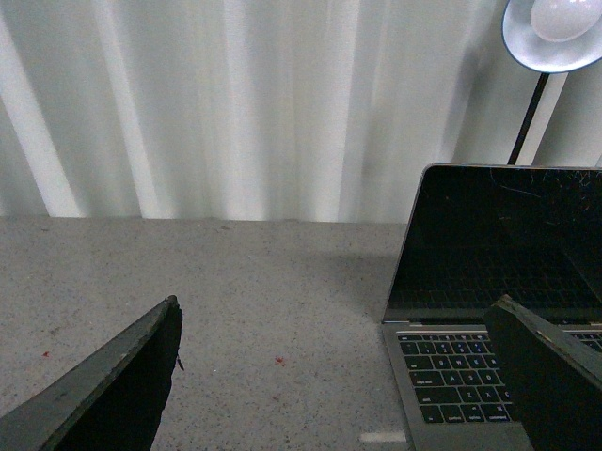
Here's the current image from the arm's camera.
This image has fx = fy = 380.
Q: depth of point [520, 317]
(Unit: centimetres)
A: Approx. 8.8 cm
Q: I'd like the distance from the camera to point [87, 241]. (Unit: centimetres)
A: Approx. 55.2 cm
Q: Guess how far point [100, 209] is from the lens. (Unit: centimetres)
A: Approx. 62.8 cm
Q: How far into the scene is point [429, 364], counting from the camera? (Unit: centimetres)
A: Approx. 38.0 cm
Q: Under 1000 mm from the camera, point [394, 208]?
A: Yes
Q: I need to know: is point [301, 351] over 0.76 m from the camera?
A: No
